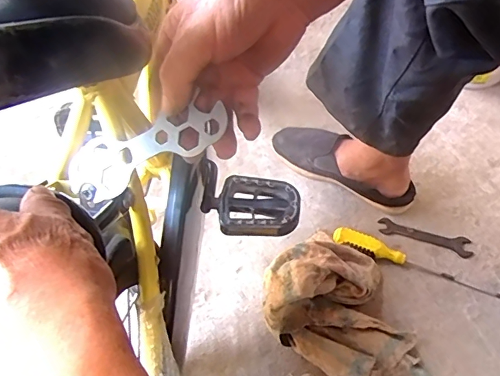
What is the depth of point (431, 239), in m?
0.681
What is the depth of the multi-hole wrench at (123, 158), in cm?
30.6
